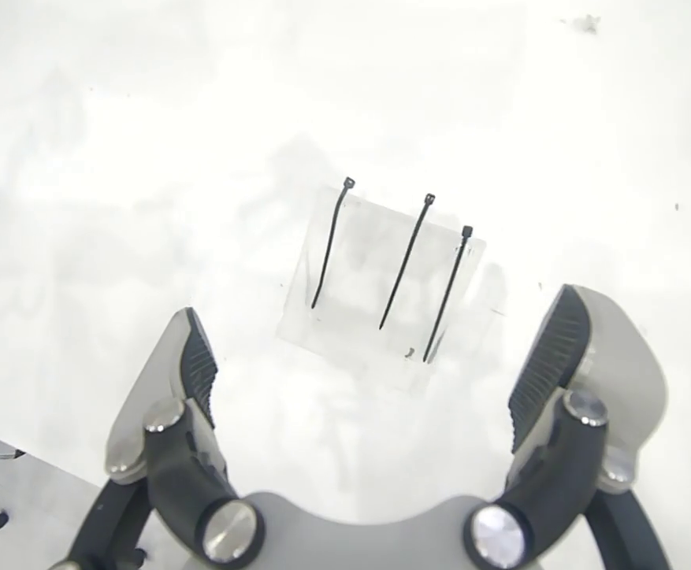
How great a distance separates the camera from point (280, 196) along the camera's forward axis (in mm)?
241

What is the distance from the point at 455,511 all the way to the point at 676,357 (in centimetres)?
20.9

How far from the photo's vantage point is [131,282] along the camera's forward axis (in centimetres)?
28.5

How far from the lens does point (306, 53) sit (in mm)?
223

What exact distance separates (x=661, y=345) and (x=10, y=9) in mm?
503

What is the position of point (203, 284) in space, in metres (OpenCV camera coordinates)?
(-0.104, 0.000, 0.267)

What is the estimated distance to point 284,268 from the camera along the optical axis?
24.7cm

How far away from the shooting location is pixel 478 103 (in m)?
0.198

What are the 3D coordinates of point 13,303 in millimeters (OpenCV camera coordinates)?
(-284, 16, 321)

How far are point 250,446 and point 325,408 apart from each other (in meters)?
0.072

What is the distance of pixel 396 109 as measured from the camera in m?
0.211

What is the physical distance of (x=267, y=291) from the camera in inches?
9.96

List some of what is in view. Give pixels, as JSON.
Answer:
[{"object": "clear holder", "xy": [354, 293]}]

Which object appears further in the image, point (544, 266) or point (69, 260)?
point (69, 260)

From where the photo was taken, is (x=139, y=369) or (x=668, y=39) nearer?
(x=668, y=39)

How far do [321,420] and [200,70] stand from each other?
25.7cm

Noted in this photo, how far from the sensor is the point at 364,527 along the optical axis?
61mm
